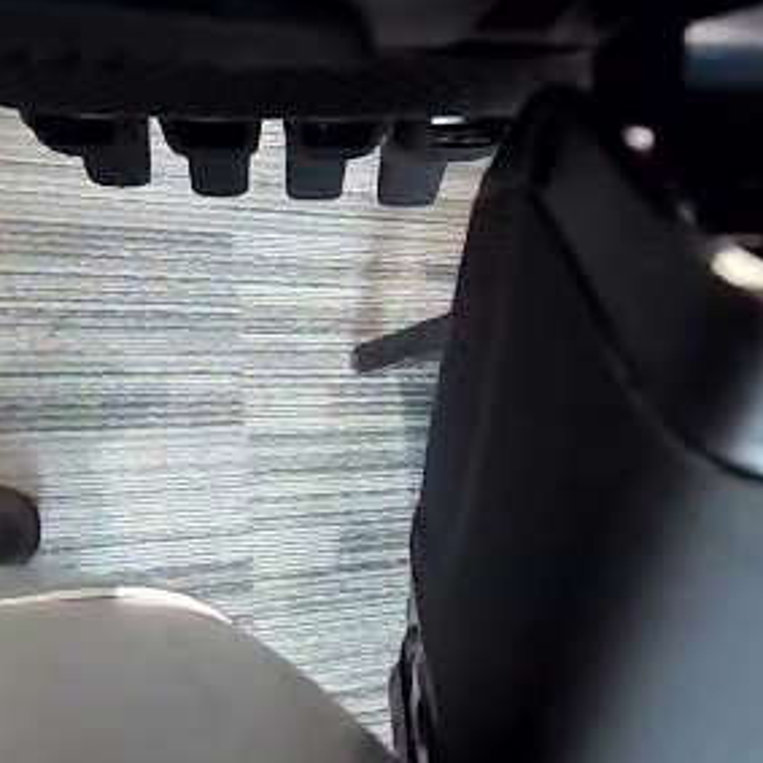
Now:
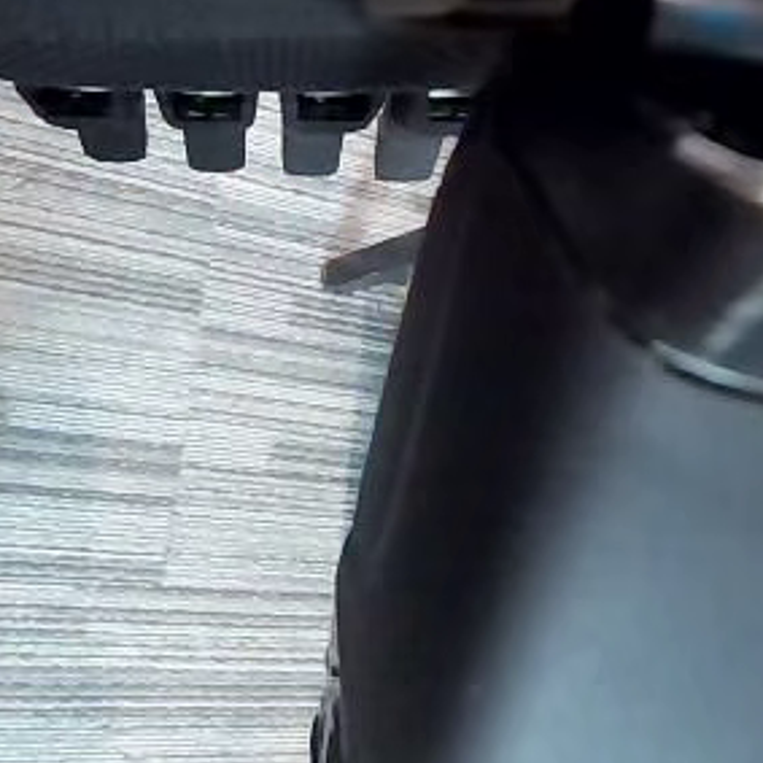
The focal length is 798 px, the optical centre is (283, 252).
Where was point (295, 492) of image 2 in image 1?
[367, 582]
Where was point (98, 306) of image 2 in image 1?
[145, 437]
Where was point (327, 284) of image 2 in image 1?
[359, 370]
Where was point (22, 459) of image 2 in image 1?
hidden
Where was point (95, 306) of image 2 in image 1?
[142, 437]
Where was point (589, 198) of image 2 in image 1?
on the gripper
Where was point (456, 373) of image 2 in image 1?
on the gripper
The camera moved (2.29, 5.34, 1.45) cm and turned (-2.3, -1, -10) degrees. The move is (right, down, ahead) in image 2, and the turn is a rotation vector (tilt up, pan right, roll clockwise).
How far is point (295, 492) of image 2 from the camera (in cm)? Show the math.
Match in image 1: (367, 582)
Lens distortion: small
With the camera's turn undone = (367, 582) rotated by (2.3, 1, 10) degrees = (325, 556)
Parallax in y = 556 - 492 = 64 px
Pixels from centre = 556 - 252 = 304 px
Depth = (focal length × move down - pixels from centre × move ahead) / parallax = (798 × 5.34 - 304 × 1.45) / 64 = (4261.32 - 440.8) / 64 = 3820.52 / 64 = 59.7 cm
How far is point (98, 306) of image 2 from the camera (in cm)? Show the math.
Match in image 1: (145, 437)
Lens distortion: small
With the camera's turn undone = (145, 437) rotated by (2.3, 1, 10) degrees = (133, 378)
Parallax in y = 378 - 306 = 72 px
Pixels from centre = 378 - 252 = 126 px
Depth = (focal length × move down - pixels from centre × move ahead) / parallax = (798 × 5.34 - 126 × 1.45) / 72 = (4261.32 - 182.7) / 72 = 4078.62 / 72 = 56.6 cm
